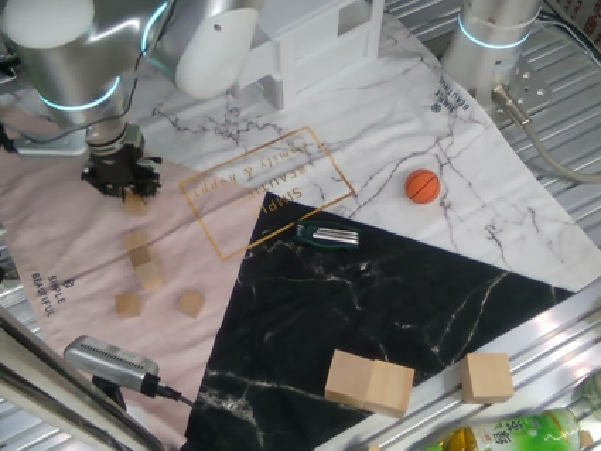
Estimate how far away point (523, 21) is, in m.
1.040
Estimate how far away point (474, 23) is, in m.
1.062
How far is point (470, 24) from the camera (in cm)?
107.3
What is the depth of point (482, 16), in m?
1.038
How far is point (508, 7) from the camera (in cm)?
100.4
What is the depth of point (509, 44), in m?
1.079
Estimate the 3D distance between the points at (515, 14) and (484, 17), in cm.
4.8
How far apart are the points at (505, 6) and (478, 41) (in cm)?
9.1
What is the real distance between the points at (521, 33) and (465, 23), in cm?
9.1
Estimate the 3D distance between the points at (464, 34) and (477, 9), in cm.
6.8
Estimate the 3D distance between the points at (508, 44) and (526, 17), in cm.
5.7
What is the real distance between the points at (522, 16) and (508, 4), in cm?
4.0
